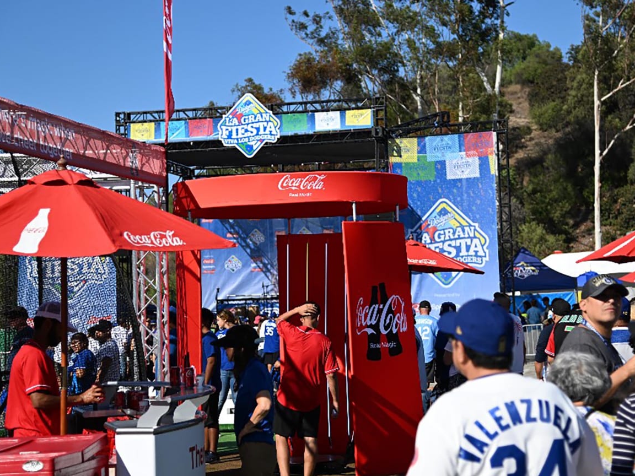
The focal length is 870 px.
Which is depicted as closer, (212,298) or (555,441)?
(555,441)

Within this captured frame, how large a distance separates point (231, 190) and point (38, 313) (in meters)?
3.39

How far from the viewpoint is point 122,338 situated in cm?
1148

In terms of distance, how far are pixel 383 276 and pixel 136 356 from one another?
10.2ft

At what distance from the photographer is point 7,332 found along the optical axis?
11.3m

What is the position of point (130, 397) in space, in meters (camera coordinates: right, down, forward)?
(-1.38, 1.18, 6.41)

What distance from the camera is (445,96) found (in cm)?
3987

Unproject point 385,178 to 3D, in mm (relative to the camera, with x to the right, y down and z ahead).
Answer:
(693, -608, 8797)

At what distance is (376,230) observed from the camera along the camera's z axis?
8541 mm

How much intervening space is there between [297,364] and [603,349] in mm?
3338

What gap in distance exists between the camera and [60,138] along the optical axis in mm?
8678

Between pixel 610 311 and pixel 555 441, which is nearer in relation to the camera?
pixel 555 441

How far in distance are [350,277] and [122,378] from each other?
405 cm

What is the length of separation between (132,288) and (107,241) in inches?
401

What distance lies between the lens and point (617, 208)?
45166mm

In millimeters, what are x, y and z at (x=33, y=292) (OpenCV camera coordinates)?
(-4709, 911, 14430)

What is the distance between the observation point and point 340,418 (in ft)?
31.3

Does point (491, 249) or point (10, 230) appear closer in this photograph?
point (10, 230)

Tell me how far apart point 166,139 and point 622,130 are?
3544 centimetres

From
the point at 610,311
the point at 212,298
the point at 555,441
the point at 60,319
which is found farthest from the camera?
the point at 212,298

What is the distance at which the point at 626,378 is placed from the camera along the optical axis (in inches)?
147

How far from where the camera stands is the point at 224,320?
10.9m

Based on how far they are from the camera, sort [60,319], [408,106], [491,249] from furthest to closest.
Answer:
1. [408,106]
2. [491,249]
3. [60,319]
